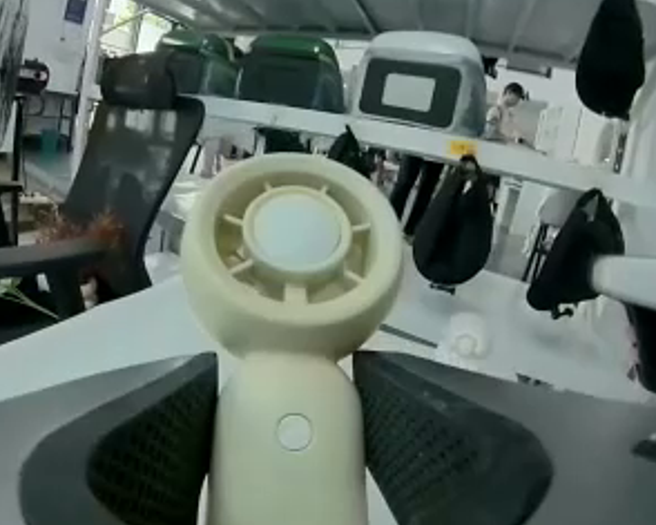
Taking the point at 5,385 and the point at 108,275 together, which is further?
the point at 108,275

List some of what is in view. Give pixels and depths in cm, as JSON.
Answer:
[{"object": "fan", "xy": [284, 387], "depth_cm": 8.6}]

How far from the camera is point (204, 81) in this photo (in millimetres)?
934

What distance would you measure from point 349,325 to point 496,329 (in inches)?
32.76

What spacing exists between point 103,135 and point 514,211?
4.731m

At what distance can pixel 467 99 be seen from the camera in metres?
0.683

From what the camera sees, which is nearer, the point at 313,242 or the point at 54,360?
the point at 313,242

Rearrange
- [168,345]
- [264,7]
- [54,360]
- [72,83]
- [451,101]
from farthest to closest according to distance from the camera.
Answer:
[72,83]
[264,7]
[451,101]
[168,345]
[54,360]

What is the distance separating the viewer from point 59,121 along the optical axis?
3.229 metres

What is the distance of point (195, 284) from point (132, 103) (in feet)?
3.186

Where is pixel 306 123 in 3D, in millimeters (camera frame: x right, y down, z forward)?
(-45, -322, 739)

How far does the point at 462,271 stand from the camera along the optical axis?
65.3cm

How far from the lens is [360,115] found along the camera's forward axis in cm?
78.2

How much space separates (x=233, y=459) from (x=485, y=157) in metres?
0.701

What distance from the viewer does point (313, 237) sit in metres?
0.099

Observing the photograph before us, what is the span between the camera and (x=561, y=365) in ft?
2.326

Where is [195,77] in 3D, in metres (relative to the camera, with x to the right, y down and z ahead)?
(-0.429, -0.601, 0.933)

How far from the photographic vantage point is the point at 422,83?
70.0 centimetres
